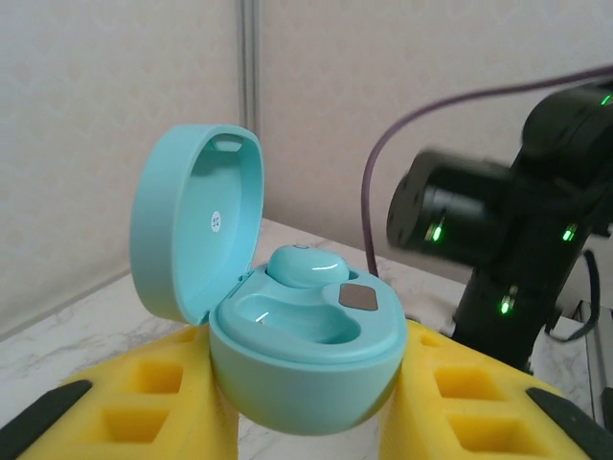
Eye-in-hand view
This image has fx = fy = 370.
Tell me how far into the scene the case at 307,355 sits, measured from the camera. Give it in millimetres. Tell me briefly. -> 58 millimeters.
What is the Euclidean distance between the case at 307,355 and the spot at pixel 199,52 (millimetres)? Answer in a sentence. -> I'd say 762 millimeters.
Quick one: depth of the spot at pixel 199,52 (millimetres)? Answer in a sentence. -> It's roughly 703 millimeters from the lens.
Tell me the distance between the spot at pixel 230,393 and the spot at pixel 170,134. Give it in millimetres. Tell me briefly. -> roughly 47 millimeters
